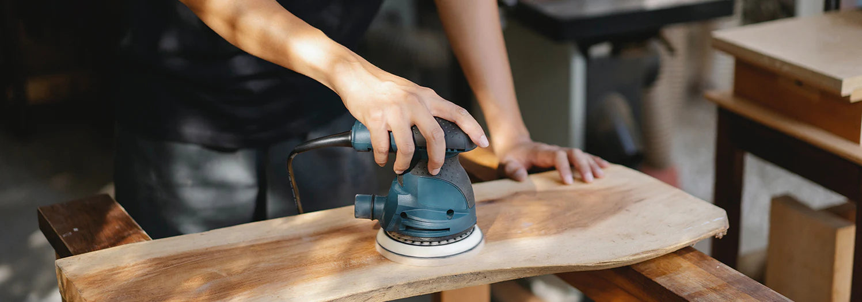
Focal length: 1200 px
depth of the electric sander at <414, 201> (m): 1.41
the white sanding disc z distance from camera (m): 1.41
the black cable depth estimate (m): 1.46
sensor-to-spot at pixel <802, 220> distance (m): 1.89
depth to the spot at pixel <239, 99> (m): 1.67
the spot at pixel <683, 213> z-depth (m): 1.52
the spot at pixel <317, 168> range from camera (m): 1.77
